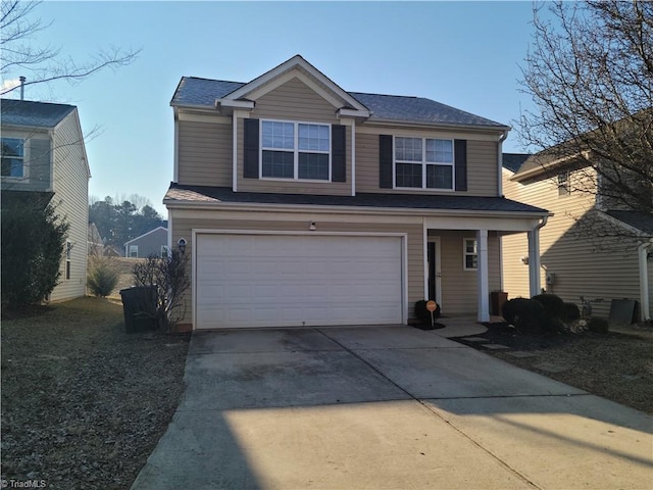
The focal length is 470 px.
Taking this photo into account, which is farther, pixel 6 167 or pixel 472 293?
pixel 472 293

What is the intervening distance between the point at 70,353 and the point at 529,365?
780cm

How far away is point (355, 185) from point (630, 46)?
7.35 m

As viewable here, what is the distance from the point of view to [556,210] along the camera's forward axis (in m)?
17.1

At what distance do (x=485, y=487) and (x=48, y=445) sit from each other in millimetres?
3795

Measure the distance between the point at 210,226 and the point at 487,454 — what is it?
7900 mm

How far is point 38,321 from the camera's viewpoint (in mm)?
12008

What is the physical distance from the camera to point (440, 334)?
10.5 metres

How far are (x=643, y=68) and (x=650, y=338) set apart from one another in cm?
667

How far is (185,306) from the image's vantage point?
1042 centimetres

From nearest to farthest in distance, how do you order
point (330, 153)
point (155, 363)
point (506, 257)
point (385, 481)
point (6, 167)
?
point (385, 481) < point (155, 363) < point (6, 167) < point (330, 153) < point (506, 257)

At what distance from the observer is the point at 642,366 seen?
7.80 meters

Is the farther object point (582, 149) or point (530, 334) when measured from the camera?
point (530, 334)

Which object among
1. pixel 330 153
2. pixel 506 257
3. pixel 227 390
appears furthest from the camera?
pixel 506 257

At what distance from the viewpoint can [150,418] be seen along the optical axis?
506cm

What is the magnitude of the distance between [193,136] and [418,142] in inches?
249

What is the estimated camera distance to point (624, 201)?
25.3 feet

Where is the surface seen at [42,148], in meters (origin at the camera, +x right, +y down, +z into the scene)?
(-9.27, -3.15, 15.39)

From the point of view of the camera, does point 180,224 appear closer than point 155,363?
No

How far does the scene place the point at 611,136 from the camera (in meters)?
6.97

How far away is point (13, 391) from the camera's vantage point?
5.68 metres

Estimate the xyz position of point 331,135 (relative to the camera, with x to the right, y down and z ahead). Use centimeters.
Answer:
(12, -292, 1254)

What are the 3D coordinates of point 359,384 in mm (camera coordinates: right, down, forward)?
(456, 1916, 6488)
